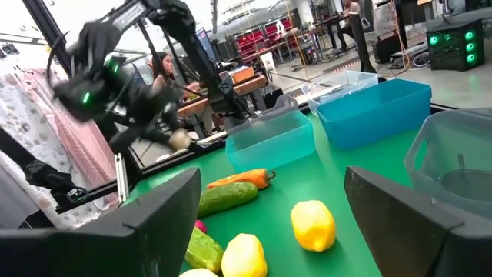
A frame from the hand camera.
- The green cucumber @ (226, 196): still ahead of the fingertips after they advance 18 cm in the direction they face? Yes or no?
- yes
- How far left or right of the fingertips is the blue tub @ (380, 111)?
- right 24.4 cm
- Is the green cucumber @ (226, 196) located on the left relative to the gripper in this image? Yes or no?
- yes
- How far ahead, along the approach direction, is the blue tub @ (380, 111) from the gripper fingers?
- 37.1 cm
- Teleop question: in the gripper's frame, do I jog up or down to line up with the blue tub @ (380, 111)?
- down
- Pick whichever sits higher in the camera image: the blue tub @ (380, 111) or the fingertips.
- the blue tub @ (380, 111)
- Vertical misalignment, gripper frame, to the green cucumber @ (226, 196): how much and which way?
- down 19.8 cm
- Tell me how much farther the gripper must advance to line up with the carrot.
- 32.9 cm
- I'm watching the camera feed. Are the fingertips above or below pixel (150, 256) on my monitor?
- above
